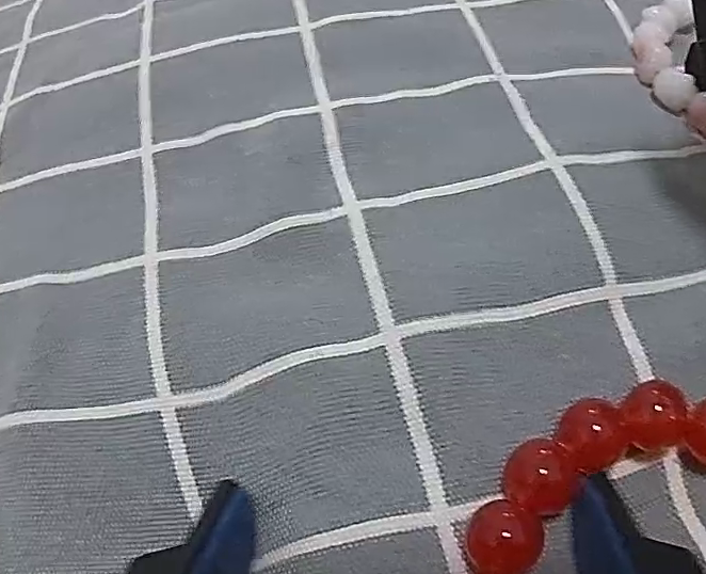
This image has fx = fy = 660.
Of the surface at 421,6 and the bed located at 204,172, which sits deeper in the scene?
surface at 421,6

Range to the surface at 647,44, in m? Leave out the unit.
0.171

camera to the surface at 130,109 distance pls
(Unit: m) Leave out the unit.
0.176

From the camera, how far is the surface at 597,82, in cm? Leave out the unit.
16.9

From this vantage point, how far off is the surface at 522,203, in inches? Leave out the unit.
5.8

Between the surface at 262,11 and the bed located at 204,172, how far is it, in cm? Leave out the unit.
6.9

